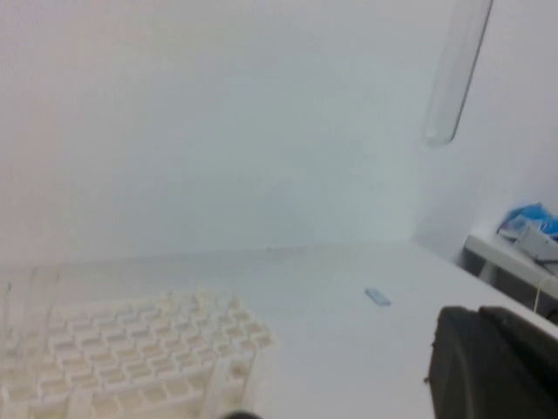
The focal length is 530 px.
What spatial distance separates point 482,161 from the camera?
3.278 feet

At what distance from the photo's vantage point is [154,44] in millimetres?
589

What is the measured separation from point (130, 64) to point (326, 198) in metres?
0.370

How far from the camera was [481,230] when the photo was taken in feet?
3.583

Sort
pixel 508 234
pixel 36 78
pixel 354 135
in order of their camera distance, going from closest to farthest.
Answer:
pixel 36 78
pixel 354 135
pixel 508 234

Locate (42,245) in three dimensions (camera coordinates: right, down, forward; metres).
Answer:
(-0.268, 0.034, 0.618)

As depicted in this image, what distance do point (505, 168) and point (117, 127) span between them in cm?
77.4

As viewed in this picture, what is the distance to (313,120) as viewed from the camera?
748 millimetres

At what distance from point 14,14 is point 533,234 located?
3.111 feet

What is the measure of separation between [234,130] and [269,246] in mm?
205

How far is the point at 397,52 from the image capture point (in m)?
0.775

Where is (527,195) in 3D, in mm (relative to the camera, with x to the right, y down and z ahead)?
(543, -46, 1137)

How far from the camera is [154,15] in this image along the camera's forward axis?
1.891 feet

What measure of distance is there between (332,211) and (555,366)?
76.4cm

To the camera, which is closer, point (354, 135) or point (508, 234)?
point (354, 135)

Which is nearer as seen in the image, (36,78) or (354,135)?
(36,78)

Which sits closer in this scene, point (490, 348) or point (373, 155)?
point (490, 348)

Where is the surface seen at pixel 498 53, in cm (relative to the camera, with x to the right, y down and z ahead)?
(37.8, -27.4, 89.8)

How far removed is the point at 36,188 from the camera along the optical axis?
23.10 inches

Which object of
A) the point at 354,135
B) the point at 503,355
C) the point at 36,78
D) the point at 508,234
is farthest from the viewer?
the point at 508,234

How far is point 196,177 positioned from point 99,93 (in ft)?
0.536

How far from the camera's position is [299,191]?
794 millimetres

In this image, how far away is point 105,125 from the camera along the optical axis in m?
0.597
